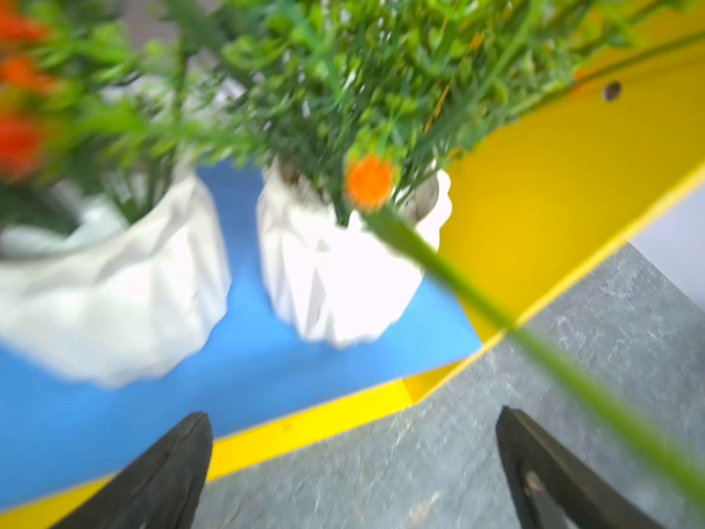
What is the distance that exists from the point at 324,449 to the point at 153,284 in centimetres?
21.9

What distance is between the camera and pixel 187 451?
83 millimetres

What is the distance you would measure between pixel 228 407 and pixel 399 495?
7.58 inches

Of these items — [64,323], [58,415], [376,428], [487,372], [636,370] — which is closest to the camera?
[64,323]

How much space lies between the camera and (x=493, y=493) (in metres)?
0.269

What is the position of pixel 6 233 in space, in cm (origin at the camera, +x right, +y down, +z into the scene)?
(-12.2, -1.0, 10.2)

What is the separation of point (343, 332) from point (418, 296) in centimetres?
6.5

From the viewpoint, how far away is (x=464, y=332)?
0.616 feet

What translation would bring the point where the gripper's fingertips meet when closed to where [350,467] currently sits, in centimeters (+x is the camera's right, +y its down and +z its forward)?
(0.0, 11.6, 16.5)

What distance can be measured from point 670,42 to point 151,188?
0.175 m

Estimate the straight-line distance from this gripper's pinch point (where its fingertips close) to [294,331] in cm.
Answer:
8.0

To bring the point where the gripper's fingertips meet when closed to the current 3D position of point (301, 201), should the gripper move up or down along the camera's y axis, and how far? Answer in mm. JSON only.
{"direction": "up", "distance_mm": 72}

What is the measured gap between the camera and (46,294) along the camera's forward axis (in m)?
0.091

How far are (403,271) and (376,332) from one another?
47 mm

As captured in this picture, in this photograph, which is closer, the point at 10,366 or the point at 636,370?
the point at 10,366

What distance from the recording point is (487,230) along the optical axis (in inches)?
6.68

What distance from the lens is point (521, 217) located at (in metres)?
0.149

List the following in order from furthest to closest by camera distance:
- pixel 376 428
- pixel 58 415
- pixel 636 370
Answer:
pixel 636 370, pixel 376 428, pixel 58 415

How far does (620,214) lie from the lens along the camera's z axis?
11.1 cm

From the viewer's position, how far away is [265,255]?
0.142 meters

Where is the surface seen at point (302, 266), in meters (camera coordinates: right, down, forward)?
(-0.022, 0.001, 0.128)

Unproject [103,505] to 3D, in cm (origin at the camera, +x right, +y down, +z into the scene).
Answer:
(-5.1, 4.6, 6.0)

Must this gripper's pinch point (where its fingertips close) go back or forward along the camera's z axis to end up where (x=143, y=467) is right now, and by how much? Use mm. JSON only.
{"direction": "back", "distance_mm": 26}

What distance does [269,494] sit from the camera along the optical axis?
240 mm

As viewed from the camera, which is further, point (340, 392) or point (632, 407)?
point (632, 407)

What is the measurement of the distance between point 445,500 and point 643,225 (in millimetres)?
255

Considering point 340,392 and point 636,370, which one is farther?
point 636,370
